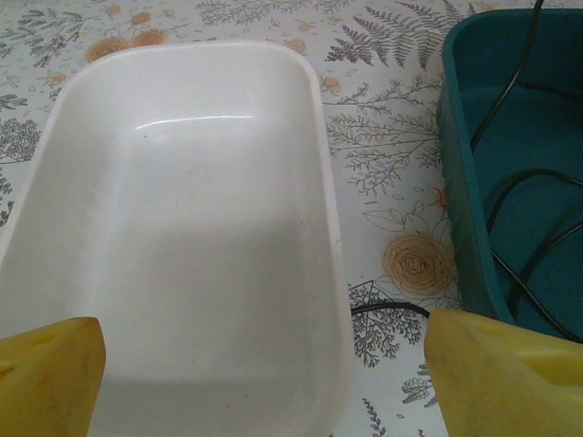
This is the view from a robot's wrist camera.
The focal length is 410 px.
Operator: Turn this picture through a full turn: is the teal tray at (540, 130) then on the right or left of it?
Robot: Right
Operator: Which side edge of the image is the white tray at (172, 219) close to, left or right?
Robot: Left
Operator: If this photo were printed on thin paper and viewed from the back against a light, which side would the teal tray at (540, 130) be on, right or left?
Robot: Left
